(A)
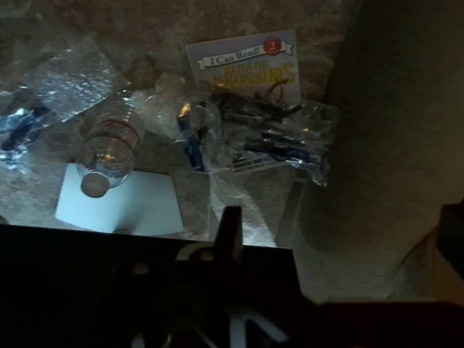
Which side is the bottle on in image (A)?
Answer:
Left.
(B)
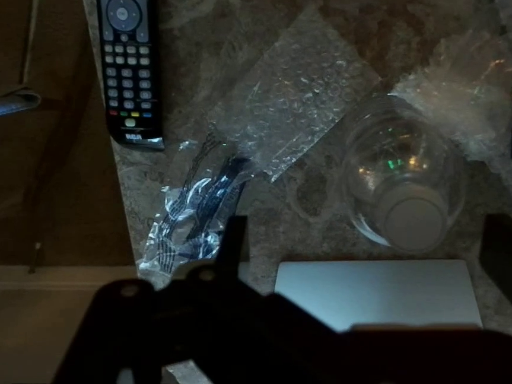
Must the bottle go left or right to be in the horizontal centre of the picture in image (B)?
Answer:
Left.
